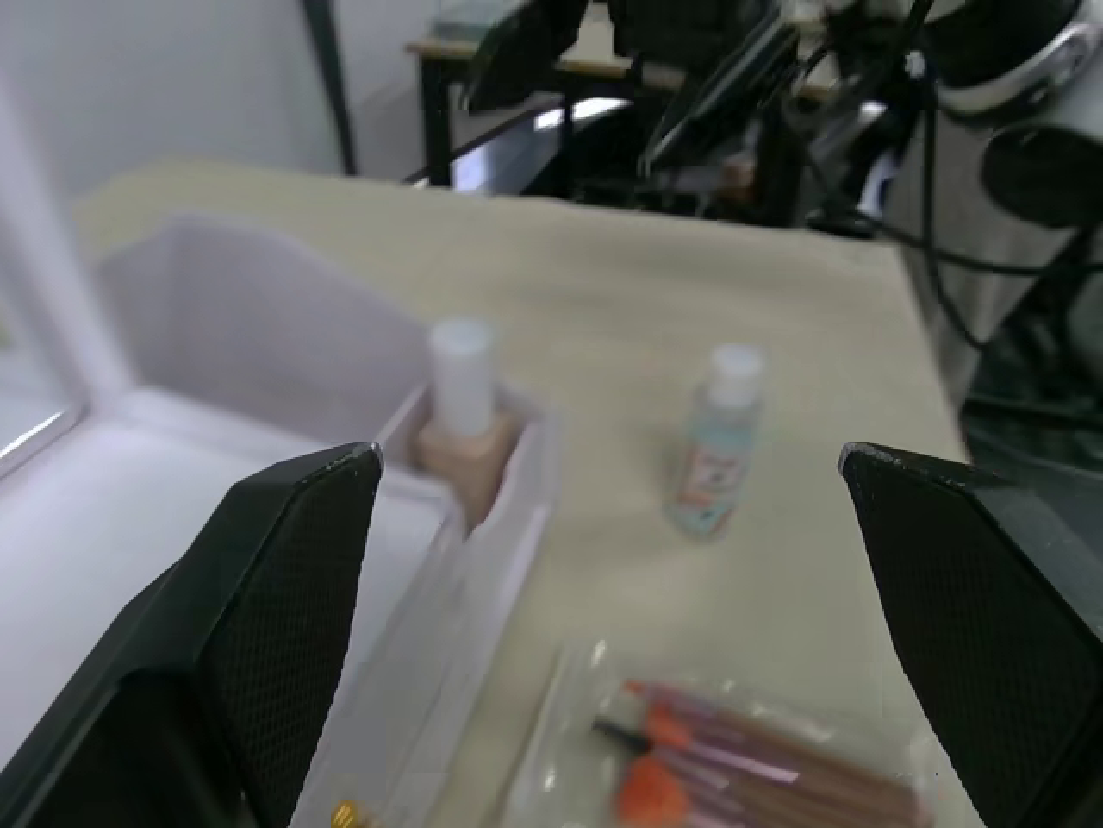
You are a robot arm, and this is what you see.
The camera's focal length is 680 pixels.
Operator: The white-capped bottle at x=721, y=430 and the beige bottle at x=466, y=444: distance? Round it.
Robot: 11 centimeters.
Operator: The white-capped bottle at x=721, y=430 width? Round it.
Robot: 3 centimeters.
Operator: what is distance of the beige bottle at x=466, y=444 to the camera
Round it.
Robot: 28 centimeters.
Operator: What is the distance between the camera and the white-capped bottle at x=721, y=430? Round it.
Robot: 30 centimeters.
